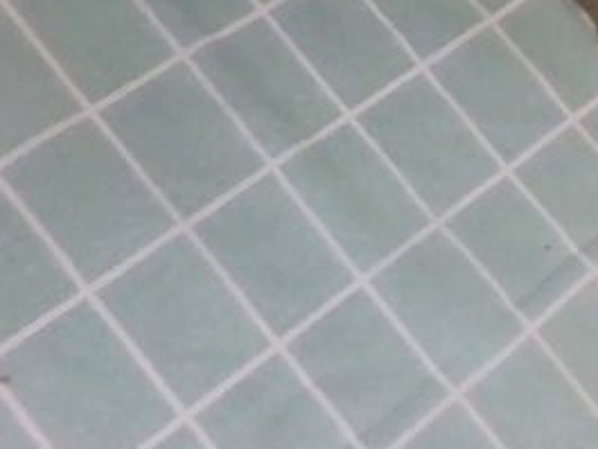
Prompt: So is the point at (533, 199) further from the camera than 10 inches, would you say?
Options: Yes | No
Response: Yes

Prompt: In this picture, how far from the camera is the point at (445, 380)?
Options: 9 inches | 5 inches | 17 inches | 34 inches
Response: 17 inches

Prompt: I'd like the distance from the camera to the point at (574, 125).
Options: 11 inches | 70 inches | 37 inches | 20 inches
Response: 20 inches

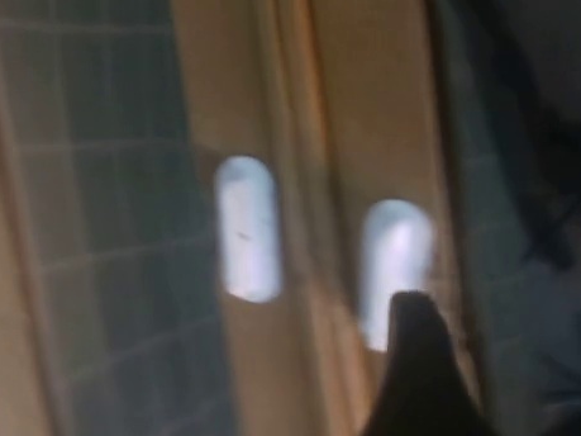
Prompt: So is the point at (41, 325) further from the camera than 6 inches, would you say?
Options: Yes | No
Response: Yes

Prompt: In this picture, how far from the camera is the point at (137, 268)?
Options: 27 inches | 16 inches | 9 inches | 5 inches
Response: 9 inches

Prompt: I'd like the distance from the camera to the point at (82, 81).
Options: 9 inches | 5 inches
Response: 9 inches

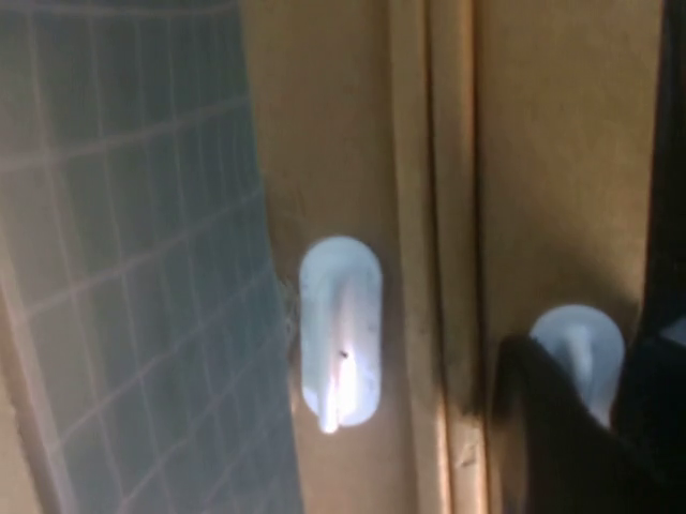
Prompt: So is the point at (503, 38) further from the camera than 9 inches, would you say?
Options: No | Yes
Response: No

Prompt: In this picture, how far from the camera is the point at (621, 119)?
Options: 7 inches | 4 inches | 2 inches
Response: 4 inches

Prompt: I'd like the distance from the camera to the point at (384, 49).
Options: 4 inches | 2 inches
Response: 4 inches

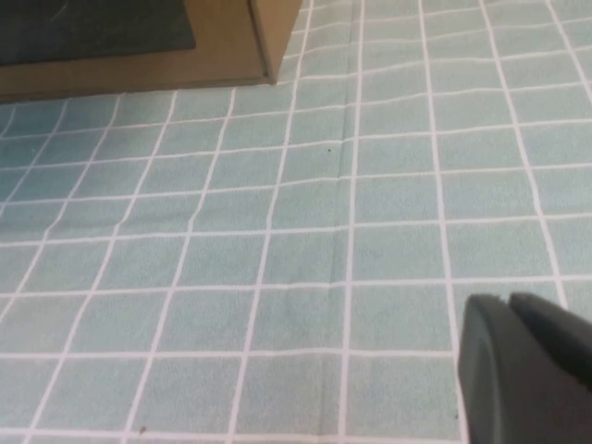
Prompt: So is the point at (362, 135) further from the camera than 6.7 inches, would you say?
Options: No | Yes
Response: Yes

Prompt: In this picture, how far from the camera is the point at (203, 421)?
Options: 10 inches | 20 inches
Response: 10 inches

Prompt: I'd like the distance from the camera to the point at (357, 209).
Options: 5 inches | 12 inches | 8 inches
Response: 12 inches

